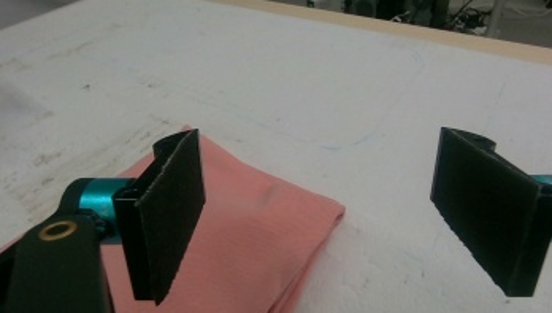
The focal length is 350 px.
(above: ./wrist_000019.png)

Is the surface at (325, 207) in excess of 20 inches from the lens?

No.

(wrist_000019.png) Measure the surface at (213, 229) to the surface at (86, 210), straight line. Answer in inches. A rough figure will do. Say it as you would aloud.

Six inches.

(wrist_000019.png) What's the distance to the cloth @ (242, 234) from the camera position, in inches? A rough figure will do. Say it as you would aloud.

Eight inches.

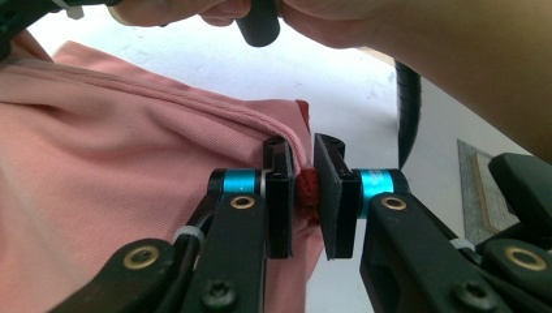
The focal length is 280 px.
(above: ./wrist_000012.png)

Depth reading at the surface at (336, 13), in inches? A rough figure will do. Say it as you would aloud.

Five inches.

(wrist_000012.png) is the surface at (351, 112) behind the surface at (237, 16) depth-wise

Yes.

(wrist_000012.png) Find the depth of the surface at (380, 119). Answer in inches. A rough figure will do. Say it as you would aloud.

Ten inches.

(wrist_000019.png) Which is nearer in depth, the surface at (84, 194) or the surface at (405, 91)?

The surface at (84, 194).

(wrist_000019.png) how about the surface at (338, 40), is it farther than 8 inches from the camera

Yes.

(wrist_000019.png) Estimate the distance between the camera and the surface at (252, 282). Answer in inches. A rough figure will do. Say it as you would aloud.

Seven inches.

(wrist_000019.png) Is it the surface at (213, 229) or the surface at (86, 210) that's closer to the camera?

The surface at (86, 210).

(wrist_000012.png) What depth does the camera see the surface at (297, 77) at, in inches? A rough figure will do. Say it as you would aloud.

Ten inches.

